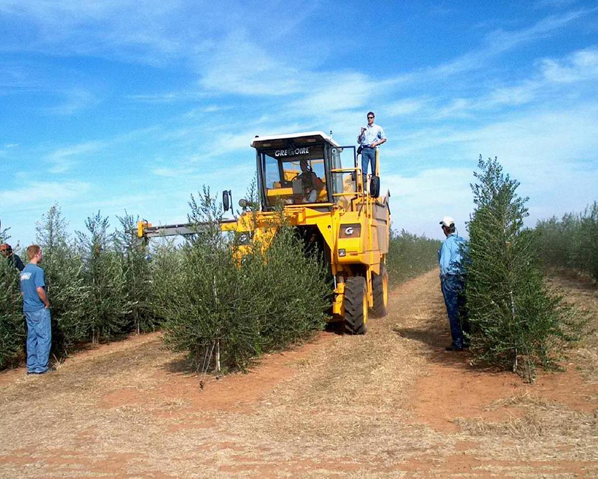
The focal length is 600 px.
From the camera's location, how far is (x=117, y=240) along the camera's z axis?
40.9ft

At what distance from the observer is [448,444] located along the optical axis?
185 inches

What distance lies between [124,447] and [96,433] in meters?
0.59

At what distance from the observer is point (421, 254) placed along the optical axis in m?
35.1

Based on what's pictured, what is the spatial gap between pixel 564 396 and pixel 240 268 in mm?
4150

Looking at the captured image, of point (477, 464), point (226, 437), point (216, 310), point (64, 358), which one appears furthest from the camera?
point (64, 358)

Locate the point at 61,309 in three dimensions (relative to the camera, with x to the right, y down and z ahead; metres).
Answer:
(-3.98, 1.17, 9.99)

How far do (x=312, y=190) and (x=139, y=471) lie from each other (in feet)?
24.3

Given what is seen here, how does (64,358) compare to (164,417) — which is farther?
(64,358)

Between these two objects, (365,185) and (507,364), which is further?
(365,185)

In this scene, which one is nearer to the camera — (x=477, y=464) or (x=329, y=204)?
(x=477, y=464)

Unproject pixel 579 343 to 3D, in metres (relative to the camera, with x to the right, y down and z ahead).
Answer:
(3.86, 1.43, 8.20)

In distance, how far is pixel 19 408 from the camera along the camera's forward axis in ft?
22.0

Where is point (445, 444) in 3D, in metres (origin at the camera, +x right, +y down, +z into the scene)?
(1.16, 1.62, 4.72)

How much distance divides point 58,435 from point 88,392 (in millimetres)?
1830

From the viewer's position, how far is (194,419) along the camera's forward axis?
19.3 ft

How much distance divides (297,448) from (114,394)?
3126 mm

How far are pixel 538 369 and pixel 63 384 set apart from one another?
610 cm

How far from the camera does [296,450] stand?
477 centimetres

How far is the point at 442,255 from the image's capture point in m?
8.59

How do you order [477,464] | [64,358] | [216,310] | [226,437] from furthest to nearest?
[64,358]
[216,310]
[226,437]
[477,464]

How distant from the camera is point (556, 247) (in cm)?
2762

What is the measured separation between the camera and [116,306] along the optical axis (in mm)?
11594
